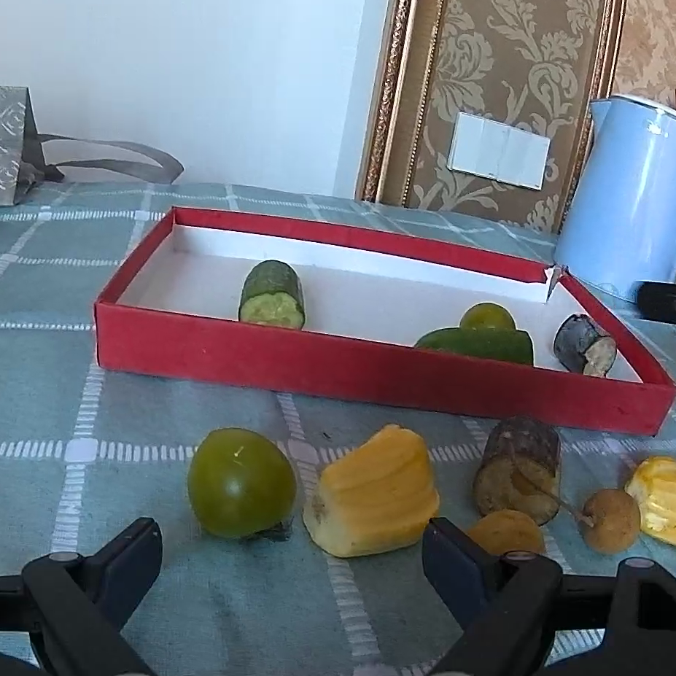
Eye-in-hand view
**How wide is the green fruit near (240, 485) from the gripper's point of view?**
In reality, the green fruit near (240, 485) is 34 mm wide.

**Please compare the red tray near (378, 291) and the green fruit near (240, 485) and say which is nearer to the camera.**
Depth-wise, of the red tray near (378, 291) and the green fruit near (240, 485), the nearer is the green fruit.

**Based on this photo, what's the distance between the green fruit near (240, 485) and the red tray near (378, 291)?**
The distance separating the green fruit near (240, 485) and the red tray near (378, 291) is roughly 248 mm.

